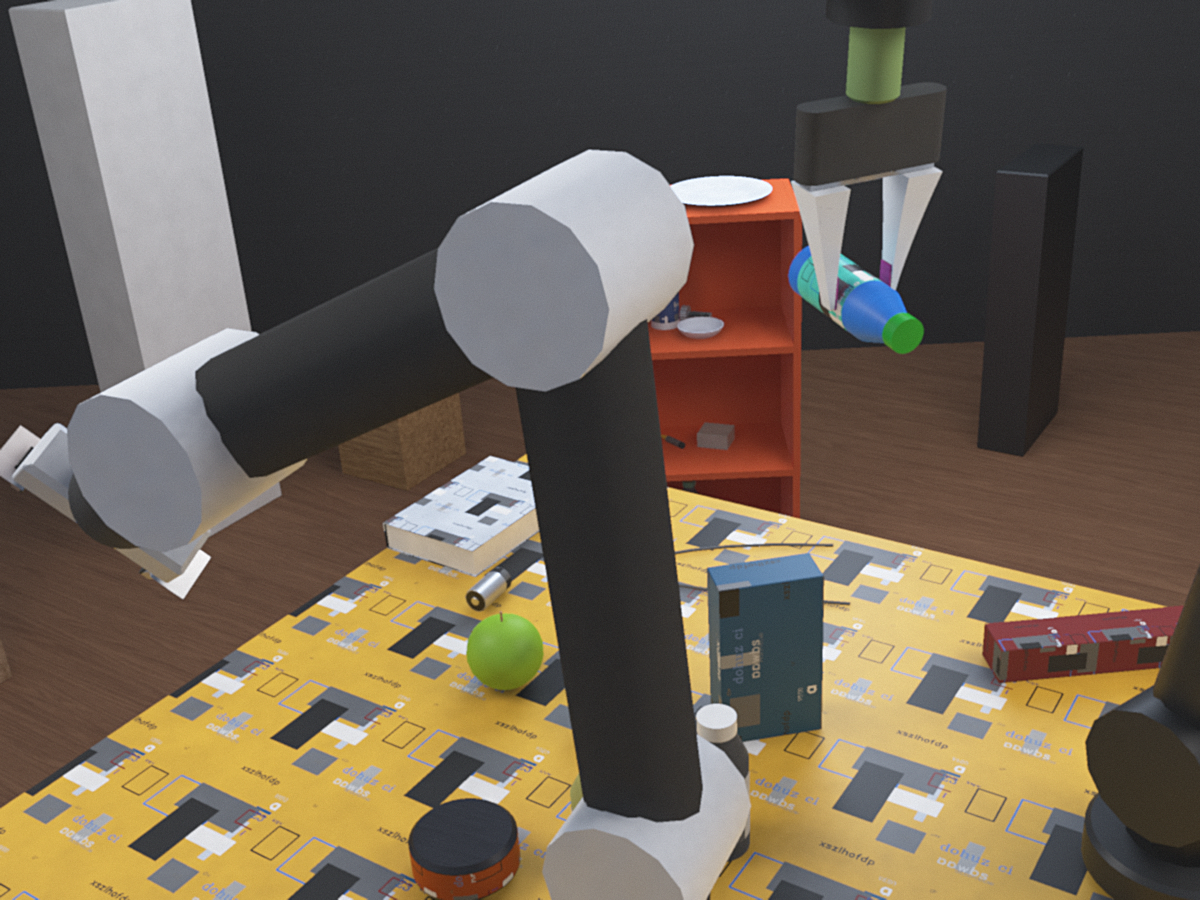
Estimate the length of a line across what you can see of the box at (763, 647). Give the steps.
Actual size: about 9.7 cm
Edge pixels: (709, 649), (822, 646)
Size in the image = sqrt((822 - 709)^2 + (649 - 646)^2) = 113 px
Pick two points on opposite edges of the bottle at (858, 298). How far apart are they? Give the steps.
Actual size: about 4.7 cm
Edge pixels: (840, 325), (873, 276)
Size in the image = sqrt((873 - 840)^2 + (325 - 276)^2) = 59 px
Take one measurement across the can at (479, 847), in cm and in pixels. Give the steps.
Actual size: about 8.2 cm
Edge pixels: (410, 855), (518, 843)
Size in the image = sqrt((518 - 410)^2 + (855 - 843)^2) = 109 px
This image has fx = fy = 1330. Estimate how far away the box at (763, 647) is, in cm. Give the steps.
Depth = focal length * actual size / size in the image = 1330 * 9.7 / 113 = 114.2 cm
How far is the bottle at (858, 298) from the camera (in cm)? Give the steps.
Depth = focal length * actual size / size in the image = 1330 * 4.7 / 59 = 105.9 cm
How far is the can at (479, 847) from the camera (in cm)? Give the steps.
Depth = focal length * actual size / size in the image = 1330 * 8.2 / 109 = 100.1 cm
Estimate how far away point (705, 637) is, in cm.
131.1
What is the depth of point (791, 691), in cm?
114.7
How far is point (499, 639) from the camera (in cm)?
121.9
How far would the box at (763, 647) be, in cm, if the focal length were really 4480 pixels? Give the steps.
Depth = focal length * actual size / size in the image = 4480 * 9.7 / 113 = 384.6 cm
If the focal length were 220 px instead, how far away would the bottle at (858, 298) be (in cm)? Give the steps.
Depth = focal length * actual size / size in the image = 220 * 4.7 / 59 = 17.5 cm
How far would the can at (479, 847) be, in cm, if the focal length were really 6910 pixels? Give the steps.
Depth = focal length * actual size / size in the image = 6910 * 8.2 / 109 = 519.8 cm
